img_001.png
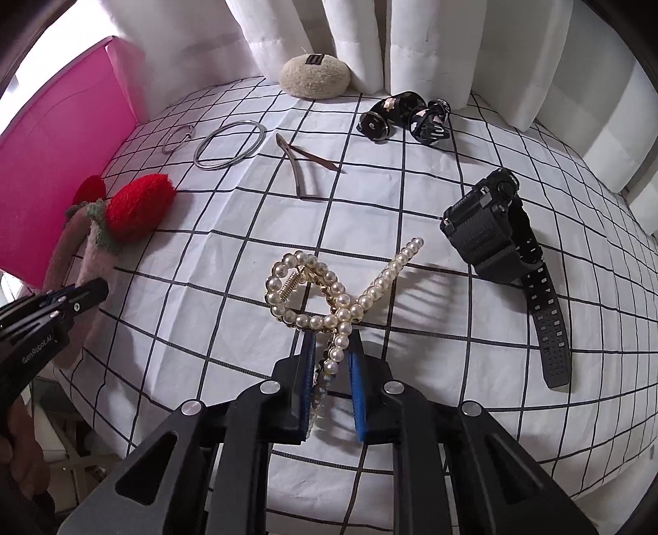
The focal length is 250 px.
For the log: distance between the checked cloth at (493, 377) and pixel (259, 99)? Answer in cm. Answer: 33.6
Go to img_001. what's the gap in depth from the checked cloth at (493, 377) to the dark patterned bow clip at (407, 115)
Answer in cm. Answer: 6.1
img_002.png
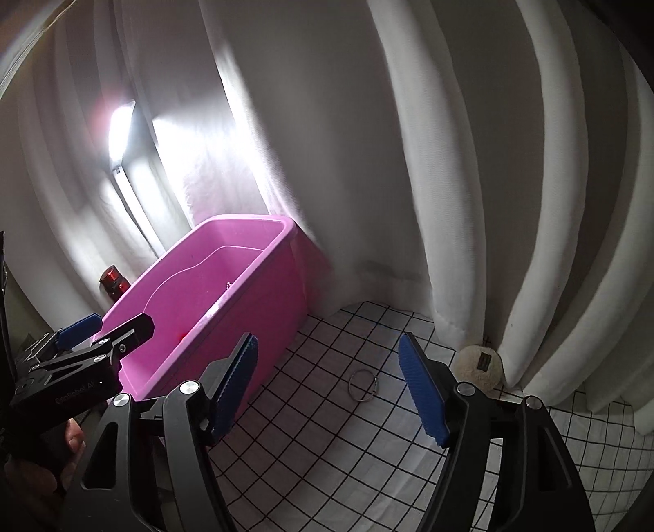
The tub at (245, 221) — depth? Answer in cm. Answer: 41.3
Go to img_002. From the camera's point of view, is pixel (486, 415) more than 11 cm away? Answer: no
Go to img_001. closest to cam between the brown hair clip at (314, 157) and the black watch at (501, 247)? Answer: black watch
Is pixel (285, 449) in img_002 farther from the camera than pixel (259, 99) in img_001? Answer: yes
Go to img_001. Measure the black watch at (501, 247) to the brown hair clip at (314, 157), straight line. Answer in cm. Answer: 14.7
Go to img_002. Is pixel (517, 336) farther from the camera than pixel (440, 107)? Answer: yes
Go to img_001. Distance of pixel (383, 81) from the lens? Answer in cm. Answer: 20.3
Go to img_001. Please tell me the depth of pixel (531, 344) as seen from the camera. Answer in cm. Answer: 11.7
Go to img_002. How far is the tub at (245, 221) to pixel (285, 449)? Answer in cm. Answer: 36.6
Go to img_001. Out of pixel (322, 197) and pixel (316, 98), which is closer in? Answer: pixel (322, 197)
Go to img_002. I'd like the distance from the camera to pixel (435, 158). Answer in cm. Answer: 17.5
